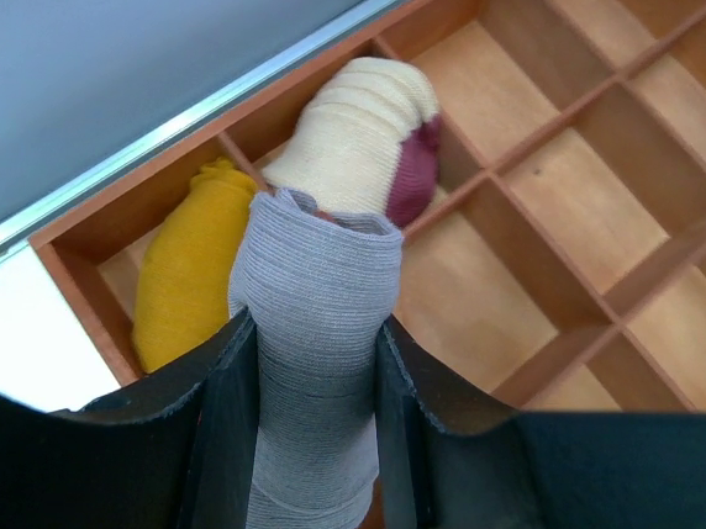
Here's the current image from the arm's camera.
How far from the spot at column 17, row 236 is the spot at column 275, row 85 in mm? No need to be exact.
159 mm
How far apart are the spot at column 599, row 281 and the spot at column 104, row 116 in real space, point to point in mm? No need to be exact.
277 mm
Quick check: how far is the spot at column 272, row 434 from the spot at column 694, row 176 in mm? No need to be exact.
228 mm
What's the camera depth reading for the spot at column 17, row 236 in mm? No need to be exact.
246 mm
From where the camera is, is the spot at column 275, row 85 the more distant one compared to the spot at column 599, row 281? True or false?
False
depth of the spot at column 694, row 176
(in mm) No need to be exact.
231 mm
